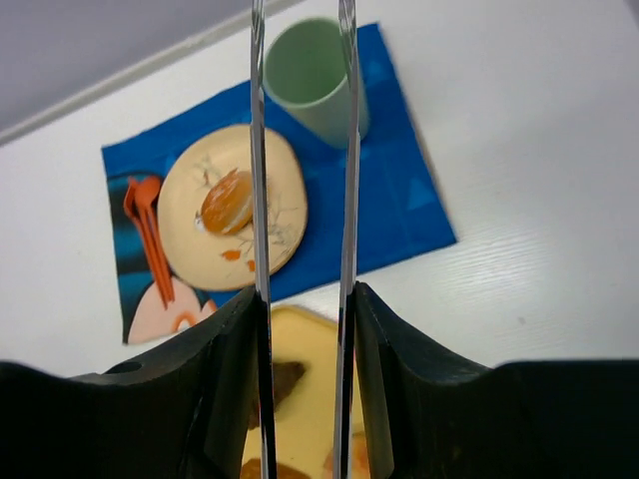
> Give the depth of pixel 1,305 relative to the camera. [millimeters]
583
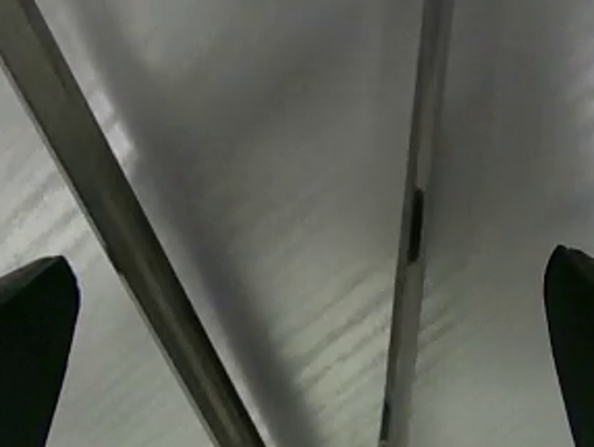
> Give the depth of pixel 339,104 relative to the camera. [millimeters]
161
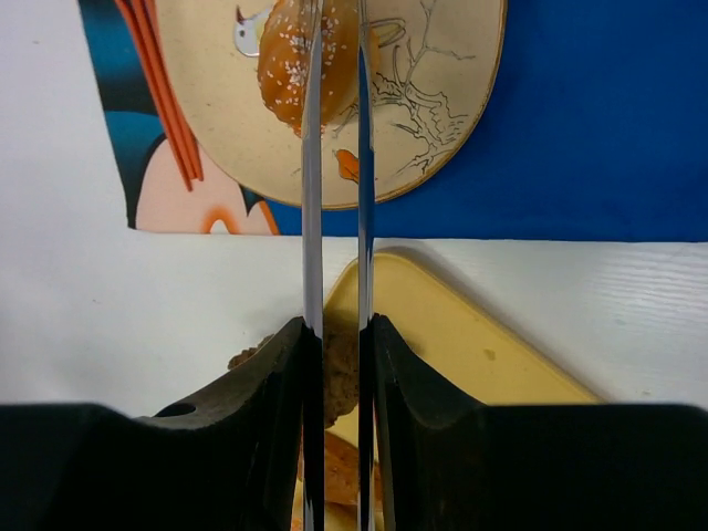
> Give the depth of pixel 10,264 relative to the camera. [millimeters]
464
